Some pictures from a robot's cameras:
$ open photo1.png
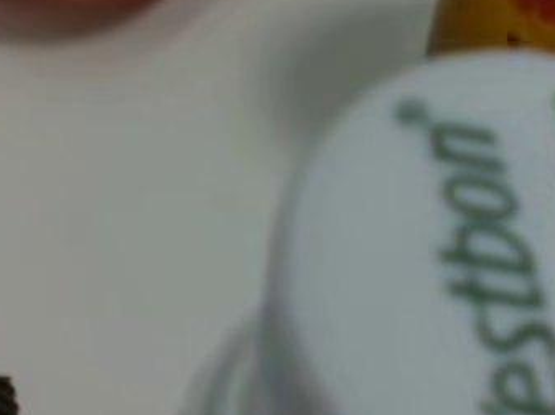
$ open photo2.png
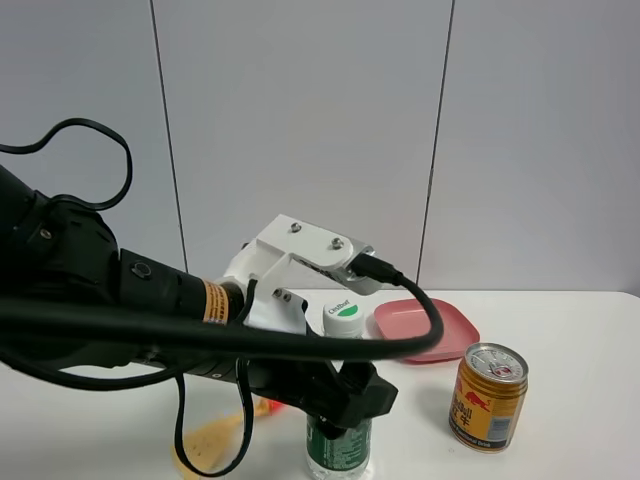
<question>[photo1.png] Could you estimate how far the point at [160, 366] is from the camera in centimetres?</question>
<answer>20.8</answer>
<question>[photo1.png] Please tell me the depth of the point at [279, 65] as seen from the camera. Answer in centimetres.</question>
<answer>25.8</answer>
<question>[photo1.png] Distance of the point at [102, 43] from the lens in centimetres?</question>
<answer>25.4</answer>
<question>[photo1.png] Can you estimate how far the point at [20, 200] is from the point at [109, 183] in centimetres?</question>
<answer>2.0</answer>
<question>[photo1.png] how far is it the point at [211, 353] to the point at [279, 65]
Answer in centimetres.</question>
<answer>8.3</answer>
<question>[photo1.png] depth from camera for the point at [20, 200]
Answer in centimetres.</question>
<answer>22.5</answer>
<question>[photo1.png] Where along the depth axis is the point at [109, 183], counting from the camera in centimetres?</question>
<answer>23.3</answer>
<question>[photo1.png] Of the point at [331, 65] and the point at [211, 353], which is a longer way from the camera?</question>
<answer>point at [331, 65]</answer>
